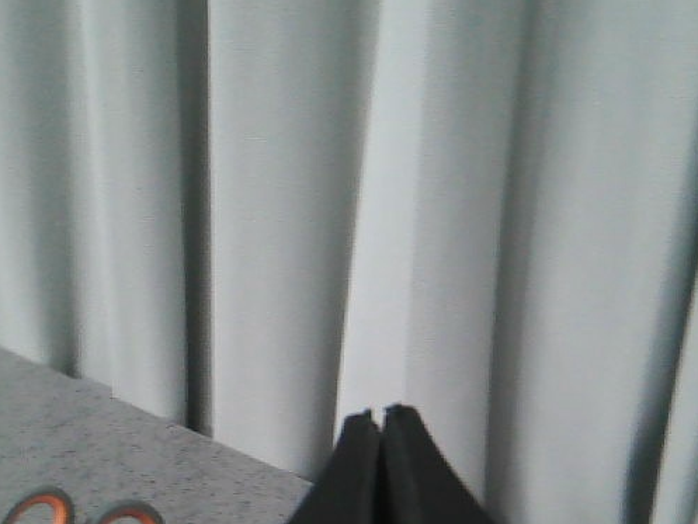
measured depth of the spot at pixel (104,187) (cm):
55.9
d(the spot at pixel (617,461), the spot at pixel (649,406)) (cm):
5.0
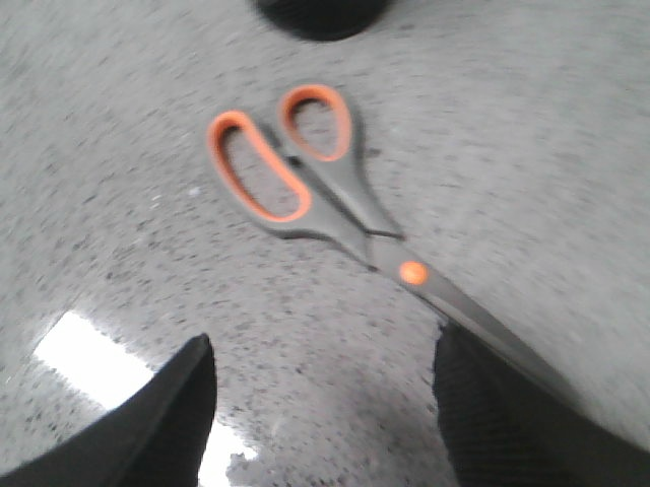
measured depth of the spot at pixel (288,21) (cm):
26.6
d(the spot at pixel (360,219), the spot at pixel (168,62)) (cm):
13.9
